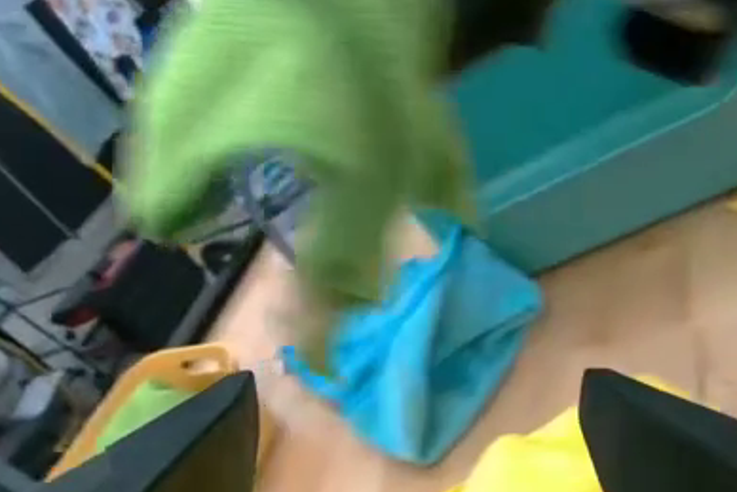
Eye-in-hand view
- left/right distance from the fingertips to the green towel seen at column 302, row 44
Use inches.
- 1.0 inches left.
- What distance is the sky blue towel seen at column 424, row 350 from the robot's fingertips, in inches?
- 10.7 inches.
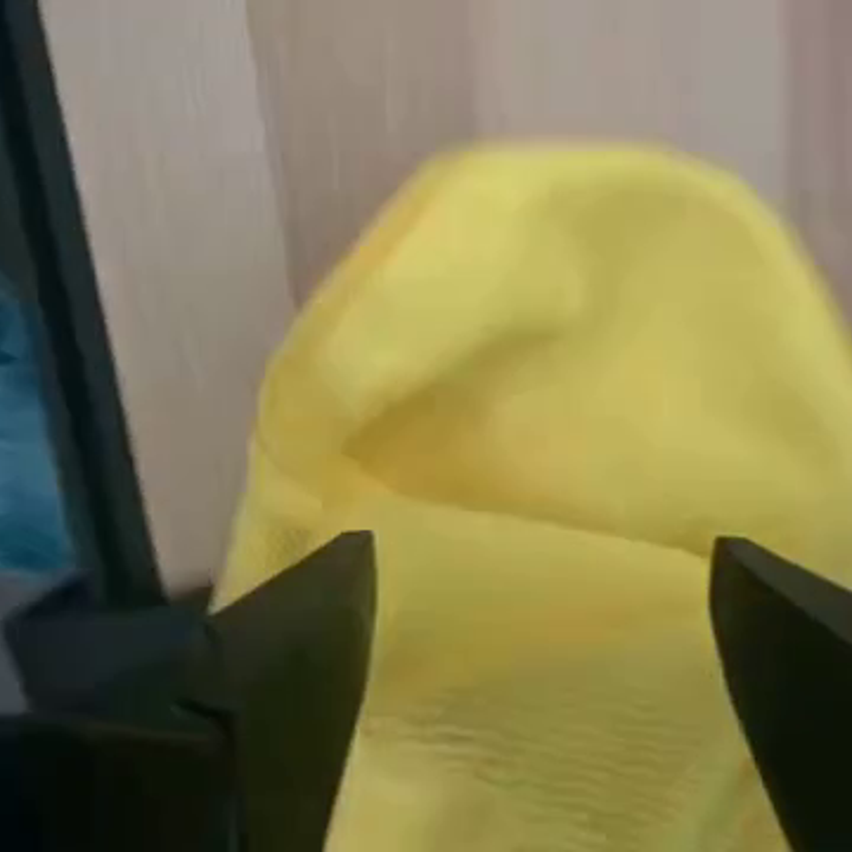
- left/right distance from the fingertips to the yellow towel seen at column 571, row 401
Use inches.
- 0.4 inches right.
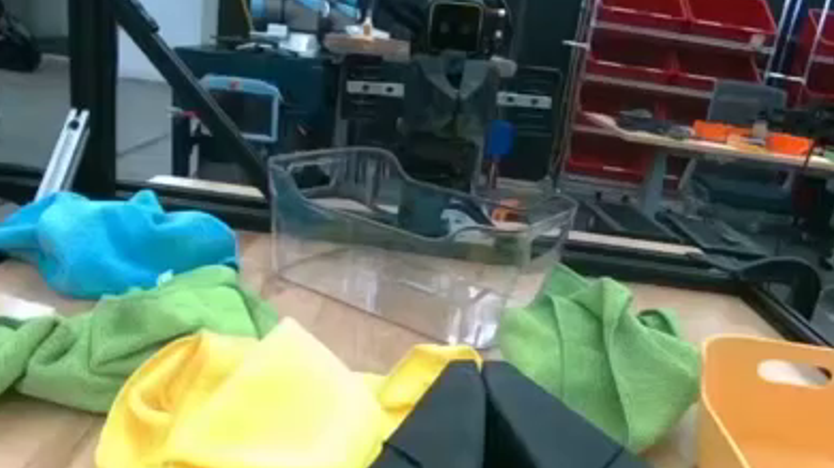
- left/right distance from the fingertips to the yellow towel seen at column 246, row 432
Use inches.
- 3.8 inches left.
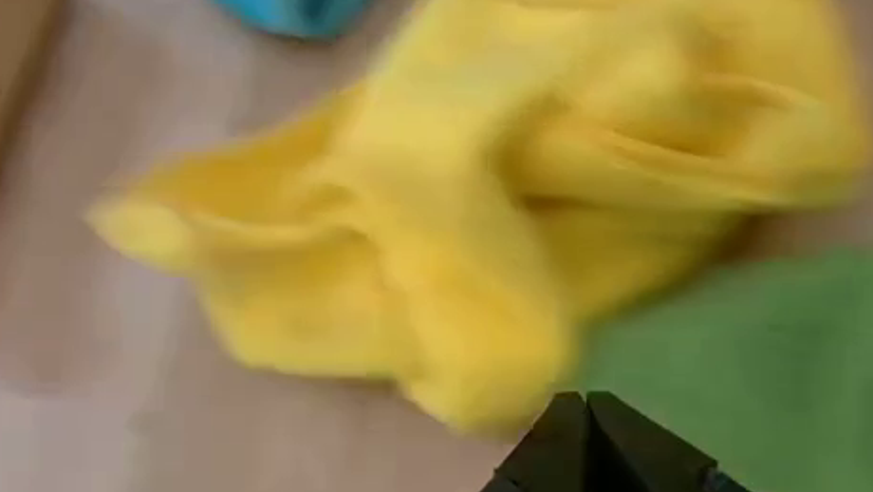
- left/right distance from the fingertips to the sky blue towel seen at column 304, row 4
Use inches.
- 3.8 inches left.
